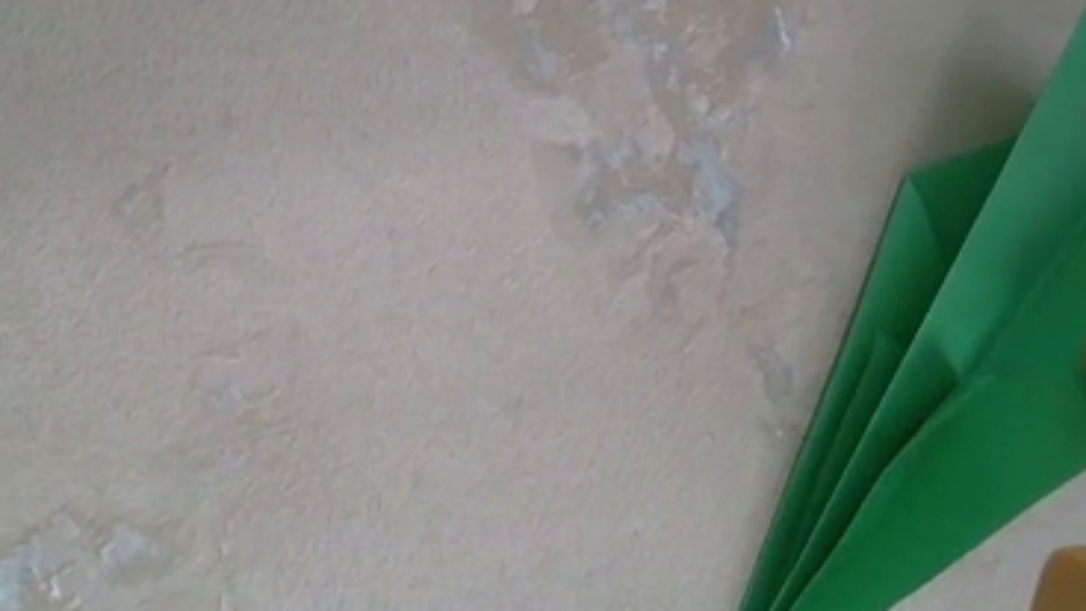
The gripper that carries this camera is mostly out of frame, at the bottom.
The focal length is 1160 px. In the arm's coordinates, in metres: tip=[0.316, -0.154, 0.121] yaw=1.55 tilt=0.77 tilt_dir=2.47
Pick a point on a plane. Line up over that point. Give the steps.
Plane: pixel (978, 405)
Where the gripper would land: (119, 476)
Gap right in the image ≈ 0.196 m
Gap up in the image ≈ 0.008 m
Image right, in the arm's axes = (cos(yaw), sin(yaw)) = (cos(1.55), sin(1.55)) = (0.021, 1.000)
Image up, in the arm's axes = (-sin(yaw), cos(yaw)) = (-1.000, 0.021)
Move = gap right × image right + gap up × image up = 0.196 × (0.021, 1.000) + 0.008 × (-1.000, 0.021) = (-0.004, 0.196) m
Target = tip + move = (0.316, -0.154) + (-0.004, 0.196) = (0.312, 0.042) m
Distance to move = √((-0.004)² + 0.196²) = 0.196 m
Lined up to begin with (within 0.02 m)? 0.196 ≥ 0.02, so no
